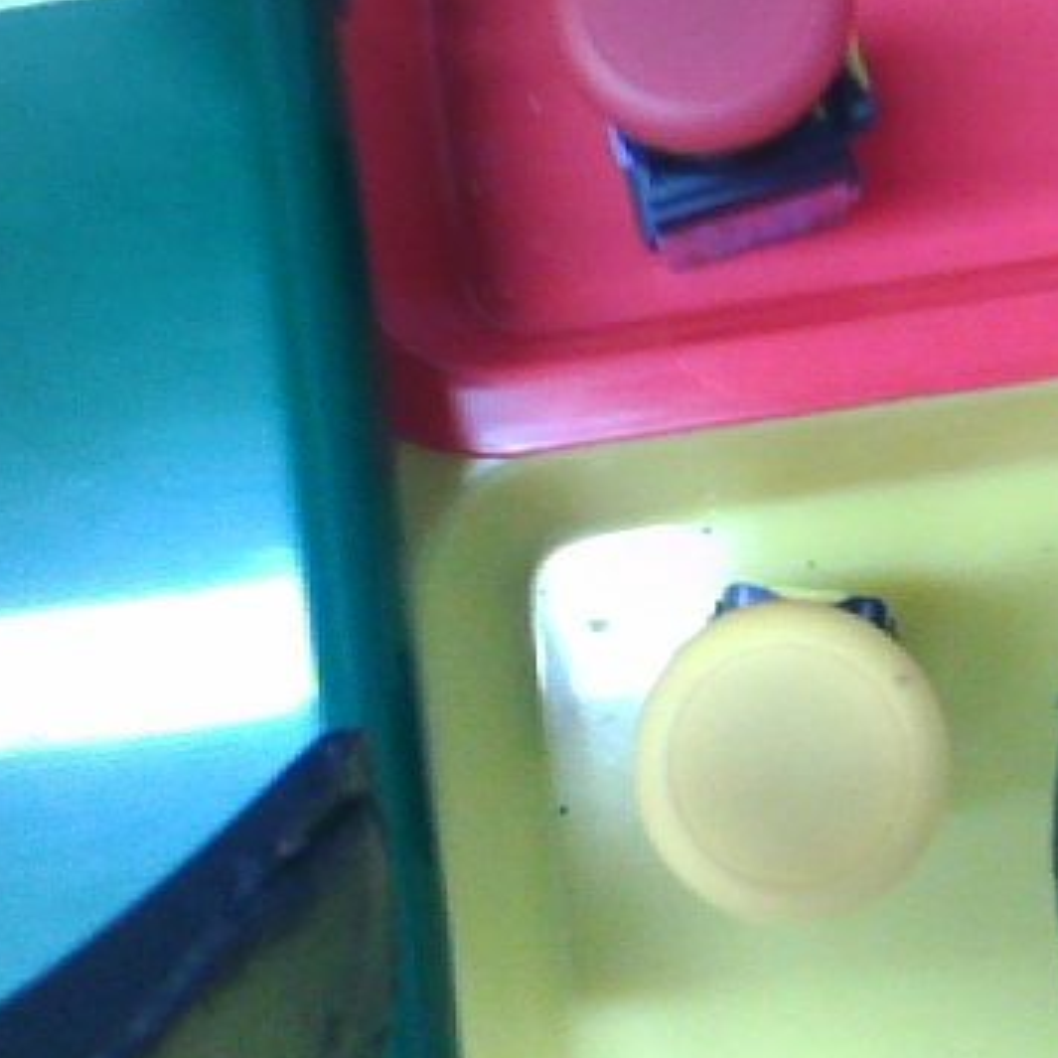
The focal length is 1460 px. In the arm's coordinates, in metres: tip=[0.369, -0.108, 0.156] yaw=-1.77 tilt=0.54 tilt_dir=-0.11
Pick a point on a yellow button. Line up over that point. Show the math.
Yellow button: pixel (791, 740)
Spot straight below the gripper: (767, 785)
Offset right in the image ≈ 0.003 m
Offset up in the image ≈ 0.006 m
Image right, in the arm's axes = (cos(yaw), sin(yaw)) = (cos(-1.77), sin(-1.77)) = (-0.198, -0.980)
Image up, in the arm's axes = (-sin(yaw), cos(yaw)) = (0.980, -0.198)
Move = offset right × image right + offset up × image up = 0.003 × (-0.198, -0.980) + 0.006 × (0.980, -0.198) = (0.005, -0.004) m
New position = tip + move = (0.369, -0.108) + (0.005, -0.004) = (0.374, -0.112) m
Distance to move = √(0.005² + (-0.004)²) = 0.006 m
Lined up already (within 0.02 m)? 0.006 < 0.02, so yes
